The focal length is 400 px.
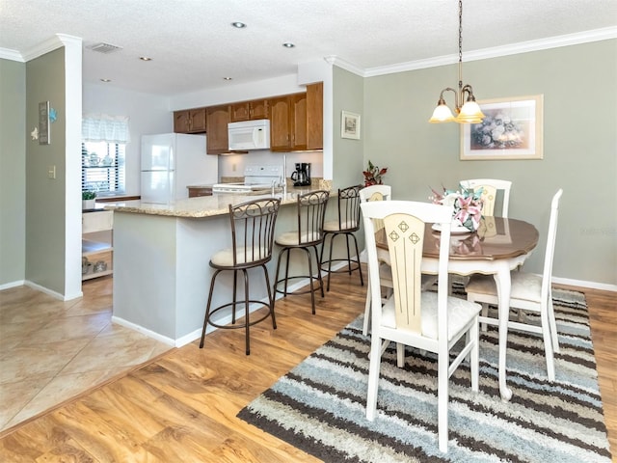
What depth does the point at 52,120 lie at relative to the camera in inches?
142

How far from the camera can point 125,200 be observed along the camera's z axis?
586cm

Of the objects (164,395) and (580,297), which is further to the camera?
(580,297)

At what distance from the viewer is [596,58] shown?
3.54 meters

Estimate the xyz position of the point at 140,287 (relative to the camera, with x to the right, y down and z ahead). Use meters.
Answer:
(-1.21, 0.40, 2.85)

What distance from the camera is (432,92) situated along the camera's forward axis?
4.33 metres

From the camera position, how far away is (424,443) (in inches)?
66.2

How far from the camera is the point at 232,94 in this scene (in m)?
5.53

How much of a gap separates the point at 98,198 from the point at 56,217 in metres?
1.95

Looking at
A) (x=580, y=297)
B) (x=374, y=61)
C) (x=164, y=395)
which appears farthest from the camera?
(x=374, y=61)

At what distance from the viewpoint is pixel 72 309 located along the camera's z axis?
338 cm

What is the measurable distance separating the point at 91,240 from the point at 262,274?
2.56 metres

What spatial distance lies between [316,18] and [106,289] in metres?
3.14

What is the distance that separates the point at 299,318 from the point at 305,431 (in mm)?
1353

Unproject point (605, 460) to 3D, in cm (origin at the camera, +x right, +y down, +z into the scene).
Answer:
(118, 91, 157)

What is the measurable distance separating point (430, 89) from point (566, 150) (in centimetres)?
148

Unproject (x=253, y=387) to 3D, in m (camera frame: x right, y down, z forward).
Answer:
(-0.30, 0.84, 2.14)

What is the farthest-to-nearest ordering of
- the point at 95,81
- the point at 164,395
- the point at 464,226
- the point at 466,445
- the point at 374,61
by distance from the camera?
the point at 95,81 → the point at 374,61 → the point at 464,226 → the point at 164,395 → the point at 466,445

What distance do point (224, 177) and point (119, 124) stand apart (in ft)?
5.38

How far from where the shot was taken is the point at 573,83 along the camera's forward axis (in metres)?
3.66

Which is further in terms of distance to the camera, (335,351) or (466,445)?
(335,351)

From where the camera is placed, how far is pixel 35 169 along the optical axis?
3871 millimetres

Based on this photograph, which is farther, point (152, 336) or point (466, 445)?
point (152, 336)
